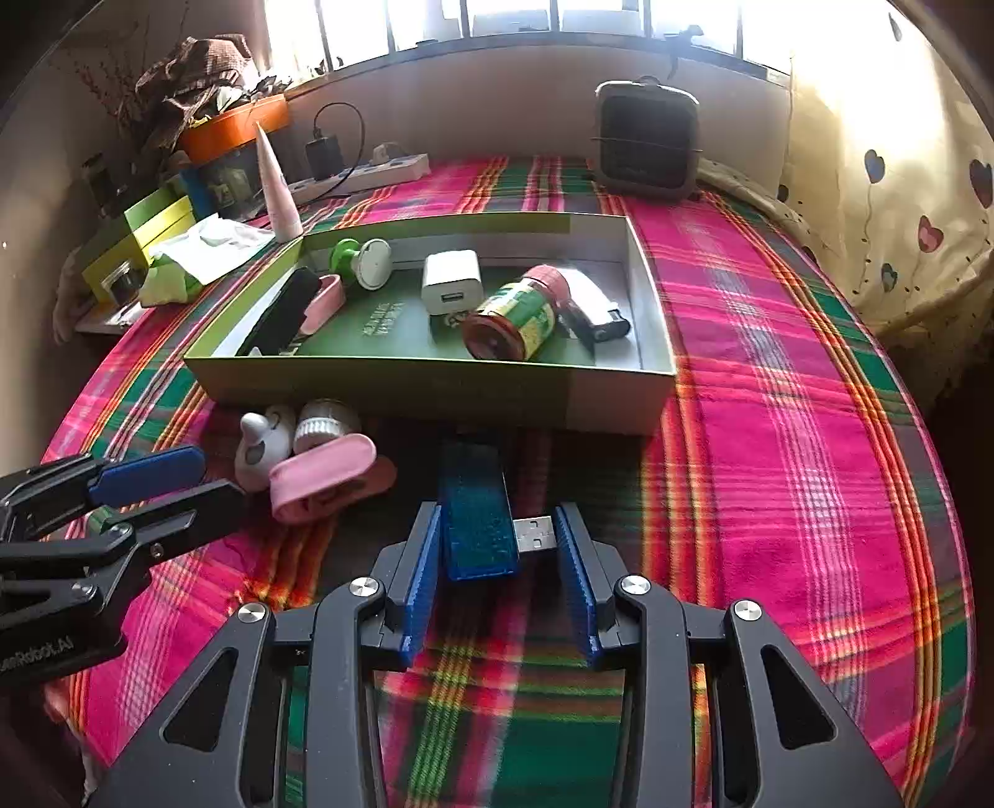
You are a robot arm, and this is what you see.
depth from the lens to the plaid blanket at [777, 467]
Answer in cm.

The depth is 13.1 cm.

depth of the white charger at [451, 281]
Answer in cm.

The depth is 19.5 cm.

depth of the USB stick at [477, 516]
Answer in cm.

The depth is 11.5 cm.

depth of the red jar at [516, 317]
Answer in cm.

The depth is 15.4 cm.

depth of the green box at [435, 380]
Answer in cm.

The depth is 14.0 cm.

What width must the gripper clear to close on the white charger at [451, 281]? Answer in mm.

About 33 mm.

